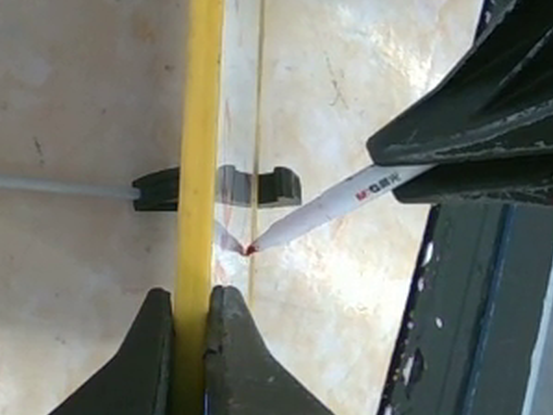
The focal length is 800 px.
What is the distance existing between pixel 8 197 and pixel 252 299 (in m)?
0.129

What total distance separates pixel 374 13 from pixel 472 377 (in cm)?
21.8

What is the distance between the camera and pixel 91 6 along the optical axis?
321mm

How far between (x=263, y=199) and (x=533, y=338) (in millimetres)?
264

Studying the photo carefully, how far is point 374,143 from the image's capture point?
25.9 cm

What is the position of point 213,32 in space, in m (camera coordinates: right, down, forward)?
(-0.011, -0.029, 0.132)

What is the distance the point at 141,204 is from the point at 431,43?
0.736 ft

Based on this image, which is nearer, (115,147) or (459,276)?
(115,147)

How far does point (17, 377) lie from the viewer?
0.294 meters

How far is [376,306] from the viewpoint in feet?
1.423

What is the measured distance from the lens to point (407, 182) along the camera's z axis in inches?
10.21

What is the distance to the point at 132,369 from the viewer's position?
0.328 ft

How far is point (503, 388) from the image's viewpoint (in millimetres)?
504

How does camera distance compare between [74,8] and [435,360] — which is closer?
[74,8]

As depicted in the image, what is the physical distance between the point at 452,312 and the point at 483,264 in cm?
4.1

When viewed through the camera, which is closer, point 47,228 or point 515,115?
point 515,115

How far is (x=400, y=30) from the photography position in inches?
17.90

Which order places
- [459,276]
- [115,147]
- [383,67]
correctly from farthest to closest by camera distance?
[459,276] → [383,67] → [115,147]

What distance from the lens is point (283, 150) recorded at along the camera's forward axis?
39.2cm

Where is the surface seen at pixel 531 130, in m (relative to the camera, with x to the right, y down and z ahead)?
(0.066, -0.020, 0.219)

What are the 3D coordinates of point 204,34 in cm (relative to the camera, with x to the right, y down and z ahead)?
(-1.2, -2.9, 13.2)

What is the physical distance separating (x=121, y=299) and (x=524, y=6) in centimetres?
18.7

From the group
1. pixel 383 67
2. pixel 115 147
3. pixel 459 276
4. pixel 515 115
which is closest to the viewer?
pixel 515 115
